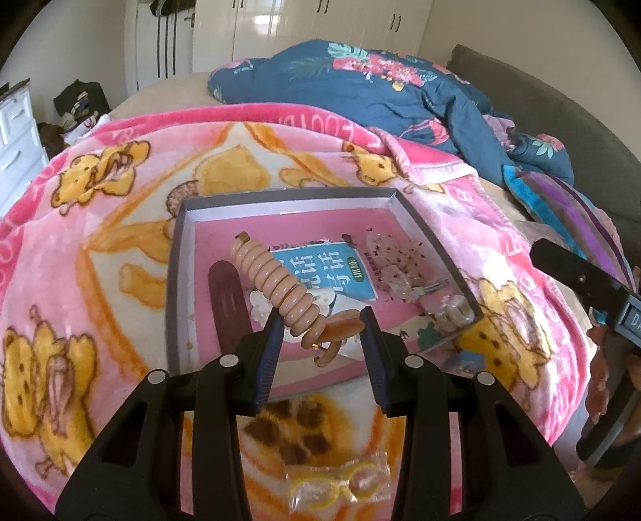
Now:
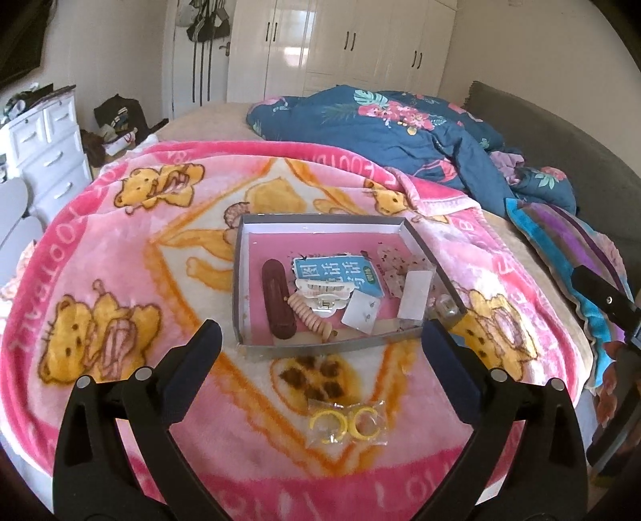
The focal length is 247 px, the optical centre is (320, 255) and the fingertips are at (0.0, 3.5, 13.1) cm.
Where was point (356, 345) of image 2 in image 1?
[344, 377]
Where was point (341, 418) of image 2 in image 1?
[331, 484]
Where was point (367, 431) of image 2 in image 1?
[365, 490]
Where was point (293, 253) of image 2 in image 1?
[253, 246]
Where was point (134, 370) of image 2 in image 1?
[77, 425]
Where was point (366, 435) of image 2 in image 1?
[363, 496]
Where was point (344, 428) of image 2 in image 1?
[336, 493]
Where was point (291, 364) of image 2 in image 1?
[258, 412]
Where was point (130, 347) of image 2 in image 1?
[69, 395]
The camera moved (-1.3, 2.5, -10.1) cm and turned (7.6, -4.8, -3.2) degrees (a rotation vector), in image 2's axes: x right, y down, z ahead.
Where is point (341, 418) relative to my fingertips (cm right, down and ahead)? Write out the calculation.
Same point in image 1: (331, 484)
Lens distortion: too large to triangulate
Depth ≈ 20.1 cm
Right of the camera ≈ 2.0 cm
Down from the camera ≈ 15.8 cm
Offset = (right, down, depth) - fingertips = (2.0, 15.8, 20.1) - (0.0, 3.5, 13.1) = (2.0, 12.3, 7.0) cm
Between the fingers? no
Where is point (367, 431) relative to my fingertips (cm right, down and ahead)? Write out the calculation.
Same point in image 1: (365, 490)
Lens distortion: too large to triangulate
Depth ≈ 19.9 cm
Right of the camera ≈ 4.8 cm
Down from the camera ≈ 17.7 cm
Offset = (right, down, depth) - fingertips = (4.8, 17.7, 19.9) - (0.0, 3.5, 13.1) = (4.8, 14.2, 6.8) cm
Between the fingers? no
